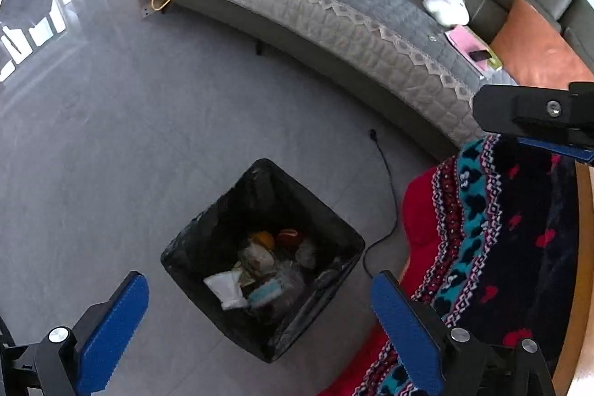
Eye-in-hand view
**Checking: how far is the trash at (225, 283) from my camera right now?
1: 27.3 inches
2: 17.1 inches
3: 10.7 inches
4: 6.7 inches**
1

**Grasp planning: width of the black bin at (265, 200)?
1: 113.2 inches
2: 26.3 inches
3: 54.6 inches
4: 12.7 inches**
4

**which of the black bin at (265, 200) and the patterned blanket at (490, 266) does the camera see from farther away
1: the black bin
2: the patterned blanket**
1

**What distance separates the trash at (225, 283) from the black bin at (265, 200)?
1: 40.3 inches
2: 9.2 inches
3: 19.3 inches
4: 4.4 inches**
2

